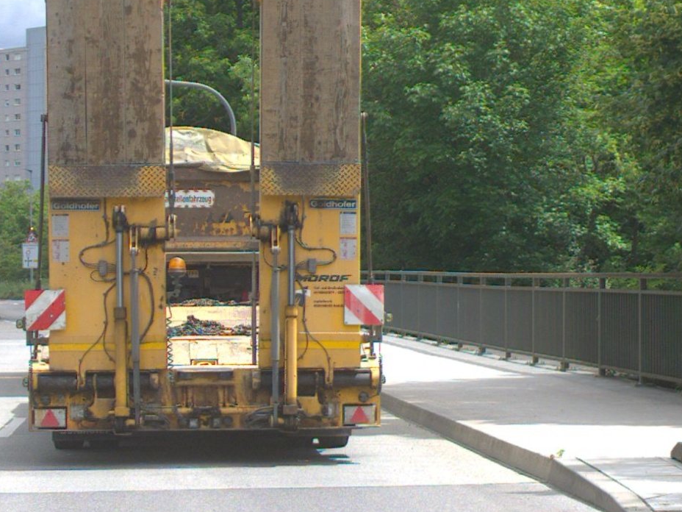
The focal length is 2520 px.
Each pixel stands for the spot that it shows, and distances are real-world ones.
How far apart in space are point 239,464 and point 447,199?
3604 cm

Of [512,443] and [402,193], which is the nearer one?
[512,443]

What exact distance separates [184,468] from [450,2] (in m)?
37.1

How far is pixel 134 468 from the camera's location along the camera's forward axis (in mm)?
18182

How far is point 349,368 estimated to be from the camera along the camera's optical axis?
17.8m

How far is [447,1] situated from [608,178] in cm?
544

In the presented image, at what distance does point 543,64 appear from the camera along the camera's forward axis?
54625 mm

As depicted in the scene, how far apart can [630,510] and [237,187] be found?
14865mm

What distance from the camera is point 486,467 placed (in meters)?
18.4

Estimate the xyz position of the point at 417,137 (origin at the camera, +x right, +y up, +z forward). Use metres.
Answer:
(1.64, 2.52, 54.21)

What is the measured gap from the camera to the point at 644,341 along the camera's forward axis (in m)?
28.0

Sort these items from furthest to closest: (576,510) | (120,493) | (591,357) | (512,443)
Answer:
(591,357)
(512,443)
(120,493)
(576,510)

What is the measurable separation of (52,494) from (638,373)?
43.1ft

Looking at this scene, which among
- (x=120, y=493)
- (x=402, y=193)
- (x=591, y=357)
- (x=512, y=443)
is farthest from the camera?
(x=402, y=193)

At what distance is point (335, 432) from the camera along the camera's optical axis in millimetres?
17917

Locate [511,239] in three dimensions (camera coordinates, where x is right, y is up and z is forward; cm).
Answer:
(367, 35, 5424)

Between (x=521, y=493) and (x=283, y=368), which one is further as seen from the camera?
(x=283, y=368)

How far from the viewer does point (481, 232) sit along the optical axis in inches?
2153

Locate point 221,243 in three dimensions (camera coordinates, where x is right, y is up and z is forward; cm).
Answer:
(-136, 14, 2878)

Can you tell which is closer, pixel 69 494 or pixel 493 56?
pixel 69 494

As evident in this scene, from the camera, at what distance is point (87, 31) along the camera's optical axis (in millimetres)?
17494

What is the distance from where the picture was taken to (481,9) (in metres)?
54.5

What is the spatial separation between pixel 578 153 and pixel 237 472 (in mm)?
36823
